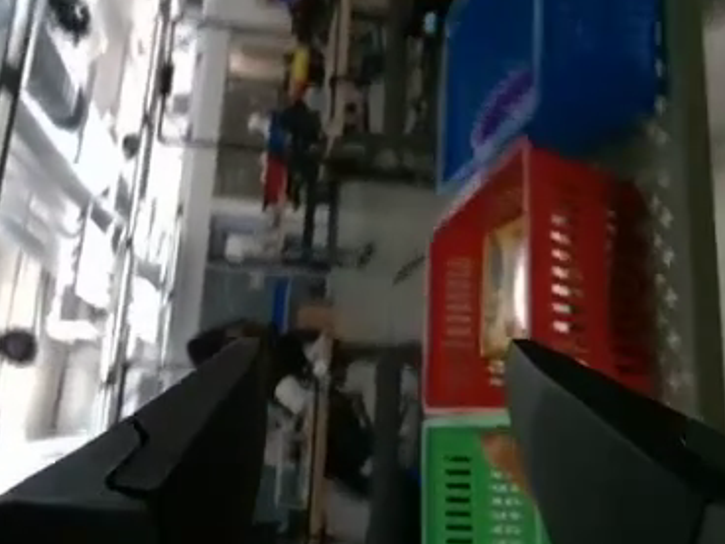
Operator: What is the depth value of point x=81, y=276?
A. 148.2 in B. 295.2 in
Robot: A
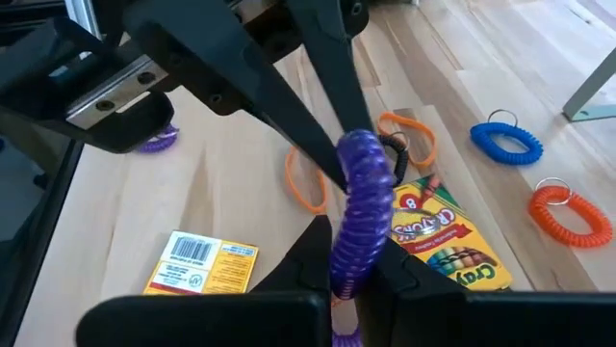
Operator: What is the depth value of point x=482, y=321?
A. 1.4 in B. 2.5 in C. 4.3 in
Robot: A
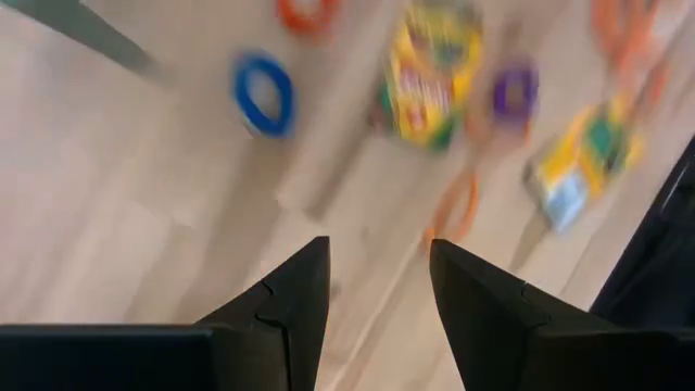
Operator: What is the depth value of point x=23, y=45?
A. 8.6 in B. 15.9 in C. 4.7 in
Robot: A
